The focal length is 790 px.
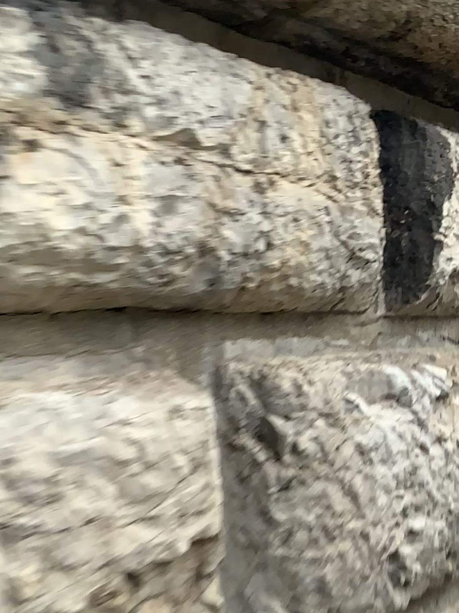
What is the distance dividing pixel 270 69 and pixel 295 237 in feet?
0.72

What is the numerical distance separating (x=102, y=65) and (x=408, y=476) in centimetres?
70

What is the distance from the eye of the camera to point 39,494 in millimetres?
705

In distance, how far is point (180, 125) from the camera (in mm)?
891

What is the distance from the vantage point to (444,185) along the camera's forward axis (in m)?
1.32

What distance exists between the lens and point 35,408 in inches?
28.7

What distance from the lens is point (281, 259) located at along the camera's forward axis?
39.7 inches

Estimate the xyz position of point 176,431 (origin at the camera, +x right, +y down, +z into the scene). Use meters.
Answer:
(-0.05, 0.13, 0.84)

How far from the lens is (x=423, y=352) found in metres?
1.32

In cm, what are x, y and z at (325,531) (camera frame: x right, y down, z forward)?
(12, 28, 99)

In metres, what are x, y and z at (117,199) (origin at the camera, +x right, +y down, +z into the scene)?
(-0.11, -0.11, 0.81)

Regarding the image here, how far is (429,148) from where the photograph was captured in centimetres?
129

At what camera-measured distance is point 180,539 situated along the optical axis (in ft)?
2.69

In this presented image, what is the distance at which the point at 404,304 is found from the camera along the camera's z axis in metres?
1.31

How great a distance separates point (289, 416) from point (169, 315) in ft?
0.64

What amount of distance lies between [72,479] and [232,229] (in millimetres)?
348
